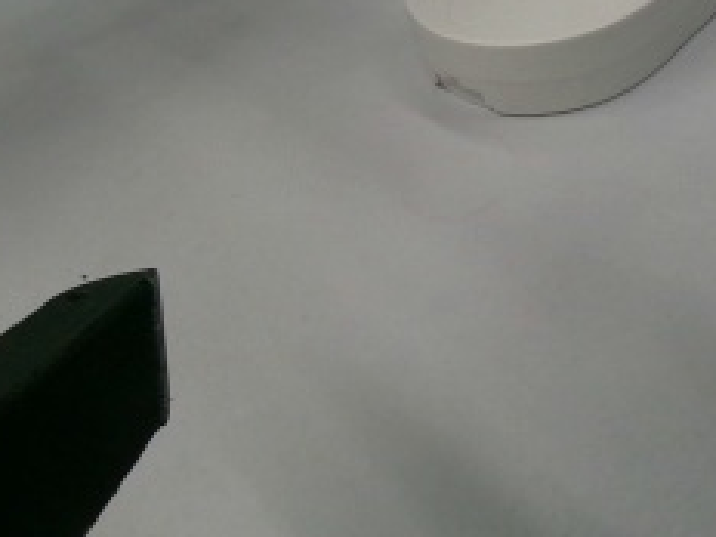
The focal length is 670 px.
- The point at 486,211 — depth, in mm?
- 207 millimetres.
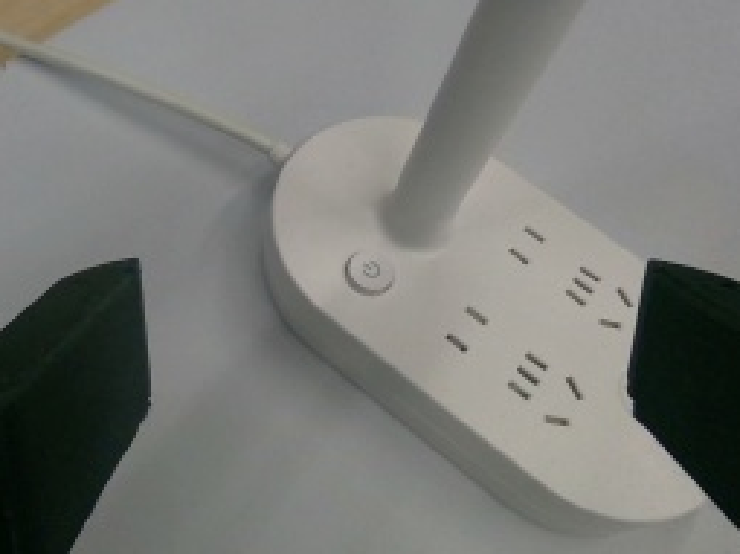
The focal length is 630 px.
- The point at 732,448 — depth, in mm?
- 83 millimetres.
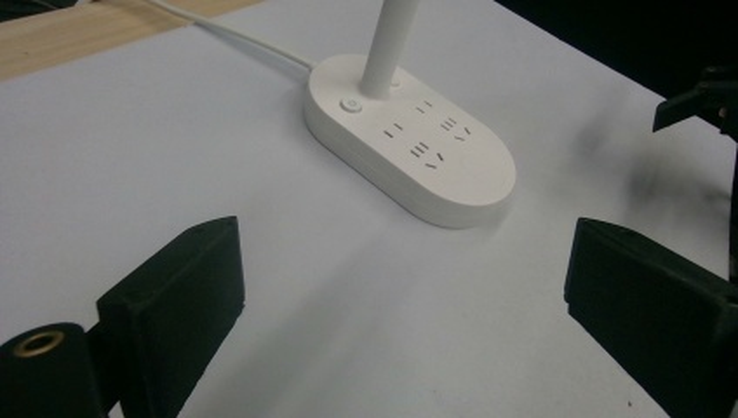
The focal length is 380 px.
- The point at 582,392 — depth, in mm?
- 229 millimetres.
